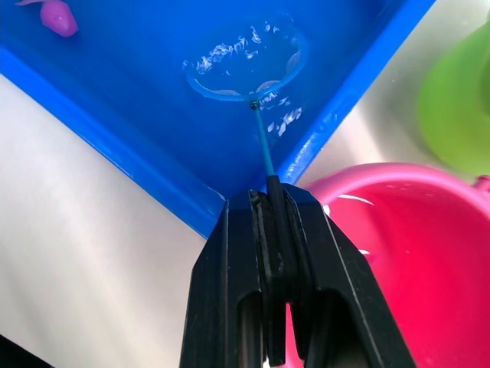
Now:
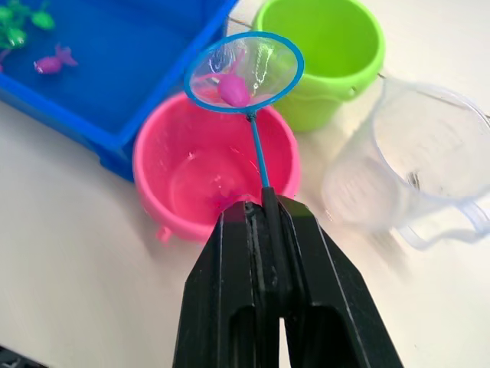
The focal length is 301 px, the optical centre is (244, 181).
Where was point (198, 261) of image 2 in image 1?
on the gripper
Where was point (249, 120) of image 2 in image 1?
moved
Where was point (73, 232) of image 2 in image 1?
[148, 281]
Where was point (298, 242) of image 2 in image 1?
on the gripper
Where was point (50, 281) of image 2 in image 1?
[122, 339]
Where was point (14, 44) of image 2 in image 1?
out of view
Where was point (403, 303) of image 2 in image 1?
out of view
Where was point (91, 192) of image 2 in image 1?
[171, 230]
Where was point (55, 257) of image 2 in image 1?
[127, 309]
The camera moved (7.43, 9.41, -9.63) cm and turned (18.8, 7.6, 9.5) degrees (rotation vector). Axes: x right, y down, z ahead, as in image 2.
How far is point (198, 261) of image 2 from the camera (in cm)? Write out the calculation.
Same point in image 1: it moves with the camera, so can't triangulate
Estimated depth ≈ 6.6 cm
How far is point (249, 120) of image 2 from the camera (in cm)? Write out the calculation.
Same point in image 1: it moved, so can't triangulate
Estimated depth ≈ 18.6 cm
